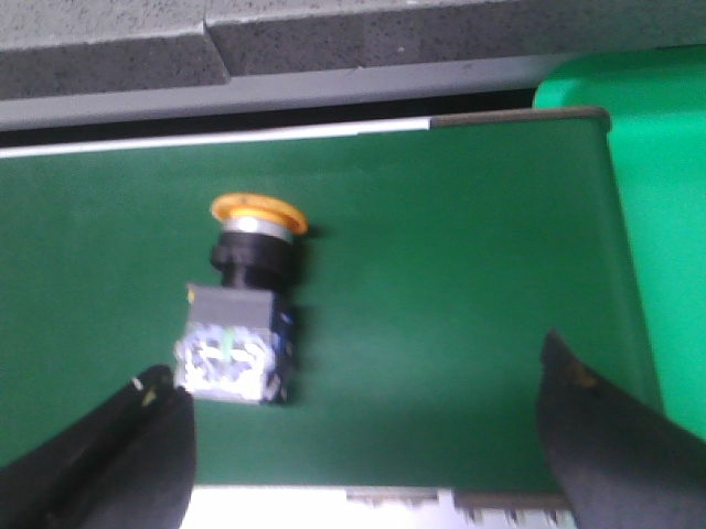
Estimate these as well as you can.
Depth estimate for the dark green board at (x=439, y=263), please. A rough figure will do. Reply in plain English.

The camera is 9 in from the dark green board at (x=439, y=263).

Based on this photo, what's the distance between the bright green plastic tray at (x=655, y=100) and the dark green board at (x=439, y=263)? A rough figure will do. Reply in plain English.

About 7 in apart.

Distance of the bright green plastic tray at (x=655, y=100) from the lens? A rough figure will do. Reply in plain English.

It's 12 in away.

